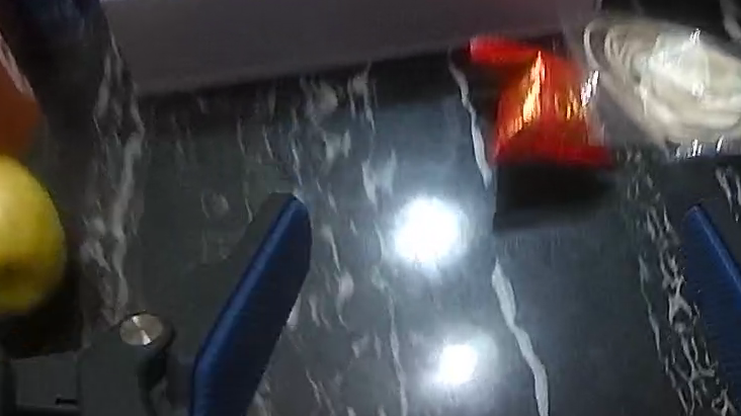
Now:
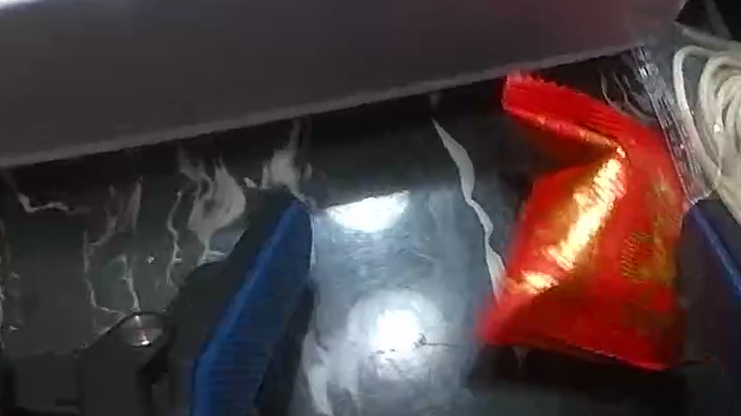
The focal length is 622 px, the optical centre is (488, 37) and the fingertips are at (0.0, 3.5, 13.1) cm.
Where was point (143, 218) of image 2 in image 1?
[277, 108]
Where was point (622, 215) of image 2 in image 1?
[549, 86]
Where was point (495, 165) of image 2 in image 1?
[478, 88]
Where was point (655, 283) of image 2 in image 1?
[575, 120]
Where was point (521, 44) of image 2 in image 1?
[496, 20]
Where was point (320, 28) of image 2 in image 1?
[382, 1]
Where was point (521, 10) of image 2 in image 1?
out of view
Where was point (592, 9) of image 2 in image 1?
[541, 1]
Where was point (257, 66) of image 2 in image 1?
[347, 22]
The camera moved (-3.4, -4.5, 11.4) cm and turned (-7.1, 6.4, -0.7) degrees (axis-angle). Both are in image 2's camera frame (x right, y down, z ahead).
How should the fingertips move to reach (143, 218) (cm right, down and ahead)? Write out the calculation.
In image 1: (277, 108)
Lens distortion: too large to triangulate
Depth ≈ 12.8 cm
Right of the camera ≈ -8.3 cm
Down from the camera ≈ 4.3 cm
From the fingertips = (right, down, depth) − fingertips = (-8.3, 4.3, 12.8) − (0.0, 3.5, 13.1) = (-8.3, 0.8, -0.3) cm
Is that point where the fingertips would close? no
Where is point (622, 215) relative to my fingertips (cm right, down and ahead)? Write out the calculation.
In image 1: (549, 86)
Lens distortion: small
Without the rotation = (549, 86) rotated by (7.1, -6.4, 0.7) degrees = (479, 9)
Parallax in y = 9 − 215 = -206 px
Pixels from centre = 9 − 37 = -28 px
Depth = (focal length × move down − pixels from centre × move ahead) / parallax = (622 × (-4.5) − (-28) × 11.4) / (-206) = (-2799 − (-319.2)) / (-206) = -2479.8 / (-206) = 12.0 cm
Right of the camera ≈ 2.7 cm
Down from the camera ≈ 3.6 cm
From the fingertips = (right, down, depth) − fingertips = (2.7, 3.6, 12.0) − (0.0, 3.5, 13.1) = (2.7, 0.1, -1.1) cm
Is that point where the fingertips would close? maybe
